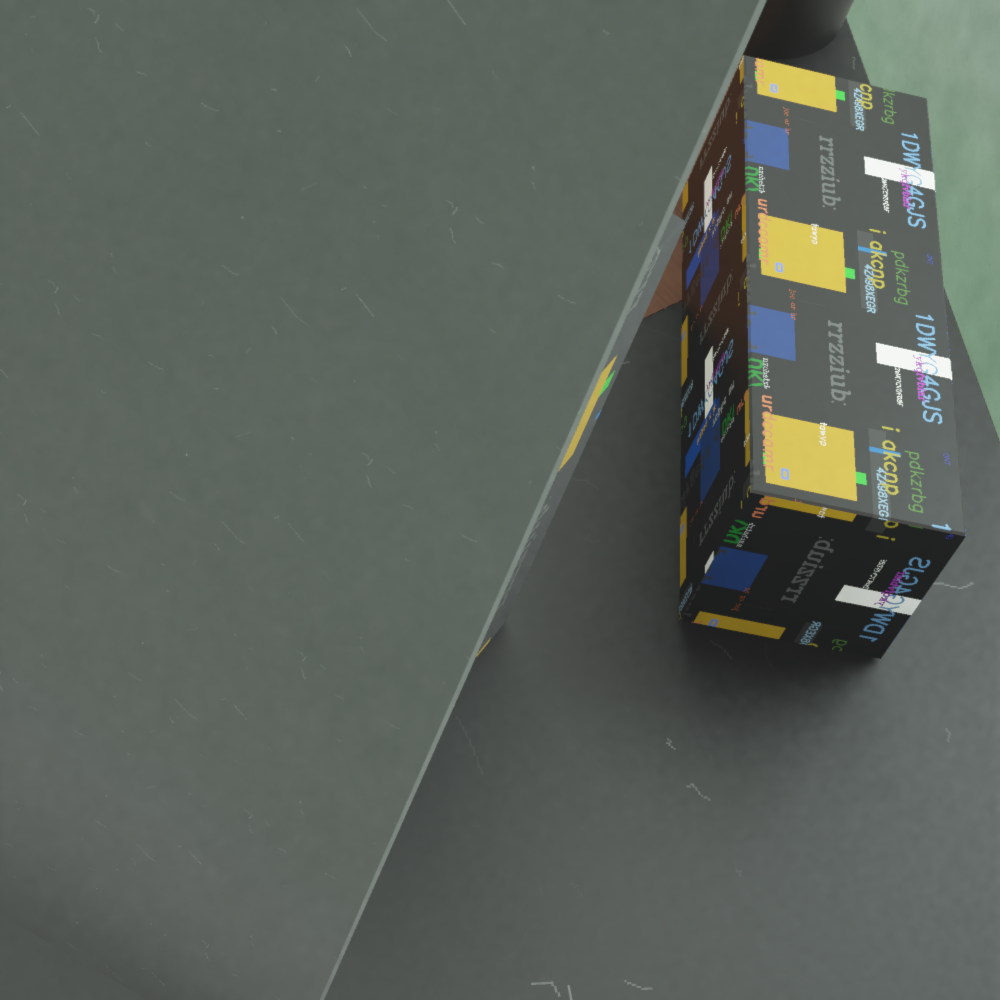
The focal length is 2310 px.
(1) From this vantage point, how far off is the box near (814, 365) (cm)? A rough figure will do.
Solution: 76
(2) How far is the spot at pixel (288, 906) from where the picture was taken (cm)? A rough figure will do.
Solution: 51
(3) Is the spot at pixel (748, 225) nearer to the point the photo was taken from than the spot at pixel (395, 368)?
Solution: No
(4) Which is nearer to the camera, would you say: the spot at pixel (44, 178) or the spot at pixel (910, 316)?
Solution: spot at pixel (44, 178)
(5) what is distance of the spot at pixel (237, 186) to the camera
(Unit: cm) A rough figure will do.
Solution: 36
(6) Need depth of the spot at pixel (121, 853) from the camera. (Unit: cm) A rough figure will do.
Solution: 53
(7) what is distance between the box near (814, 365) and the spot at pixel (44, 178)
(Unit: cm) A rough figure will do.
Solution: 42
